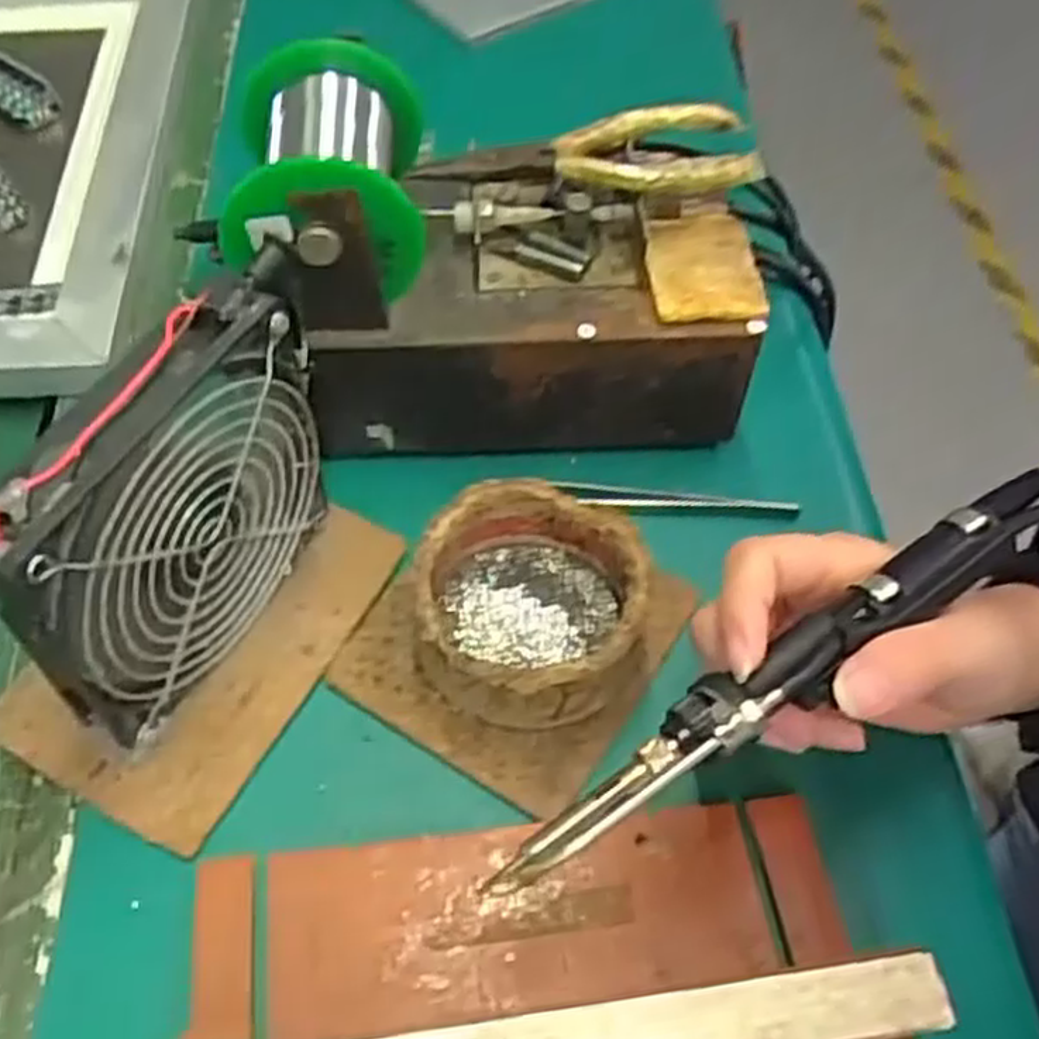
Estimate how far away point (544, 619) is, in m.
0.35
